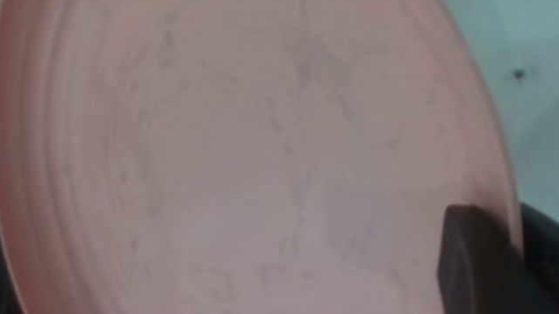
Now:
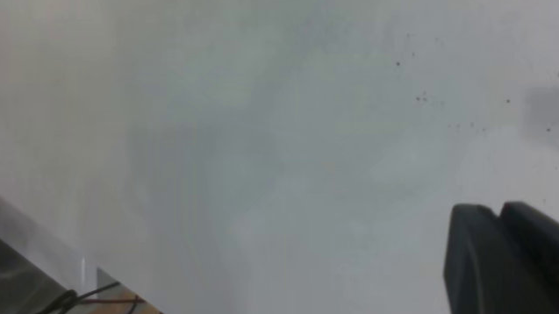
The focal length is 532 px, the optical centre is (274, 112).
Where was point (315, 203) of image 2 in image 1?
out of view
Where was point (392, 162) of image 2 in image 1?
out of view
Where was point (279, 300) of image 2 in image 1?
out of view
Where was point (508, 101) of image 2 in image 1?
out of view
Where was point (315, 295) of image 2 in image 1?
out of view
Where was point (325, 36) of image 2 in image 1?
out of view
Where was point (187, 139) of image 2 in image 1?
hidden
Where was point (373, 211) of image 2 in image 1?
out of view
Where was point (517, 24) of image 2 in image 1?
out of view
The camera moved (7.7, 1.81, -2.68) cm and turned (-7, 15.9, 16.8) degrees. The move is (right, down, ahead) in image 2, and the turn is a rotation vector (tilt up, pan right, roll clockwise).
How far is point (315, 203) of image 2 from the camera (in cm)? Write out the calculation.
Match in image 1: out of view, so can't triangulate
Depth by eye ~ 25.9 cm
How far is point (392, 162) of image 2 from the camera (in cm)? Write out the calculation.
Match in image 1: out of view, so can't triangulate
Depth by eye ~ 23.0 cm
